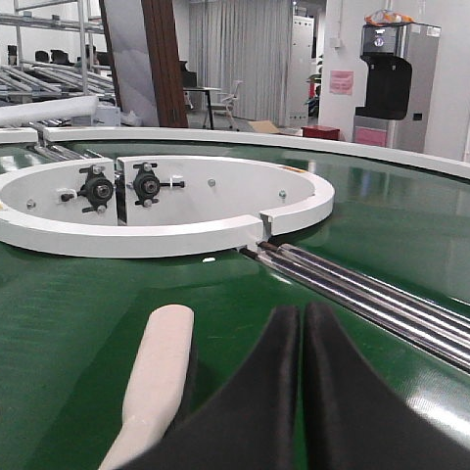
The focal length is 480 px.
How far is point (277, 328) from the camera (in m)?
0.103
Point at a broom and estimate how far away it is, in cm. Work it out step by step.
Pixel: (159, 376)
Opposite edges: (127, 383), (182, 401)
Span in pixels = √((182 − 127)² + (401 − 383)²) = 58 px
True span ≈ 4.0 cm
Depth = focal length × true span / span in pixels = 480 × 4.0 / 58 = 33.1 cm
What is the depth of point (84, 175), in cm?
104.3
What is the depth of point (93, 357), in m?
0.440
